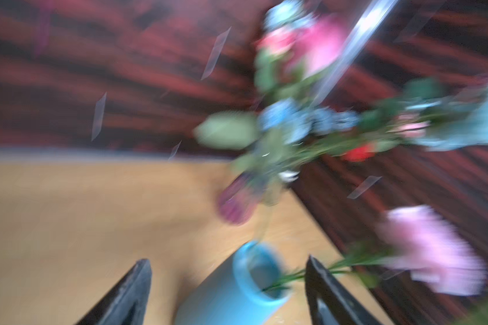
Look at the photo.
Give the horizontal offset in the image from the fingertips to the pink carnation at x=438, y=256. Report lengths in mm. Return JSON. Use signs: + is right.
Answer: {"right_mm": 172}
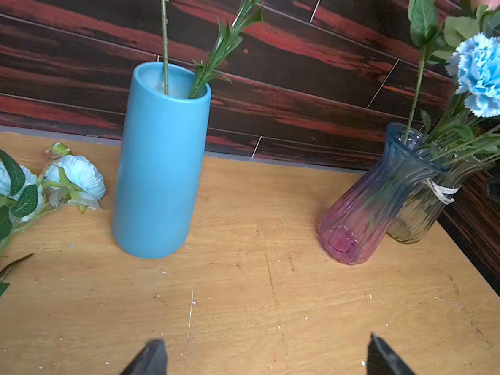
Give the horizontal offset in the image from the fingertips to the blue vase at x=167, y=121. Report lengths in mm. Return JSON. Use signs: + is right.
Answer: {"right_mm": -85}
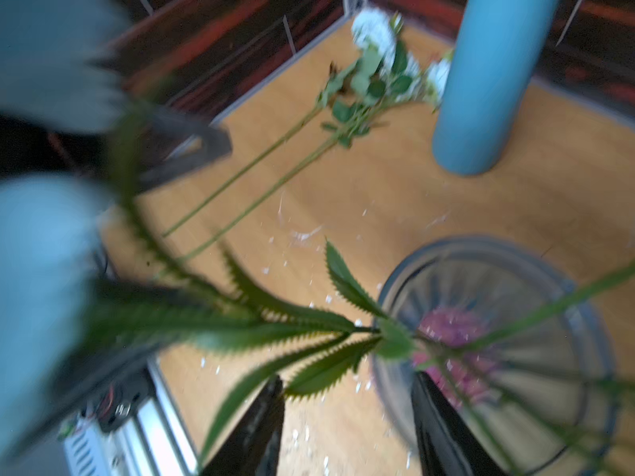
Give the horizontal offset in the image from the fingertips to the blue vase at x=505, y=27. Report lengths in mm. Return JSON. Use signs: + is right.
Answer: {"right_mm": 147}
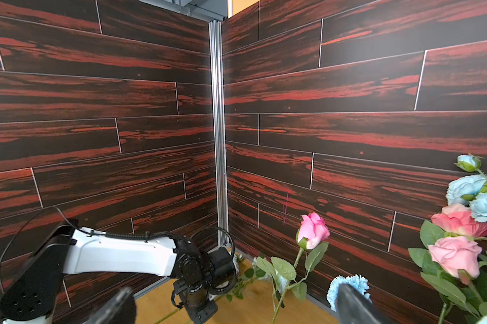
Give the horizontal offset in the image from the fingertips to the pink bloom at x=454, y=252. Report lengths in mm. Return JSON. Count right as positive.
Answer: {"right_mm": 321}
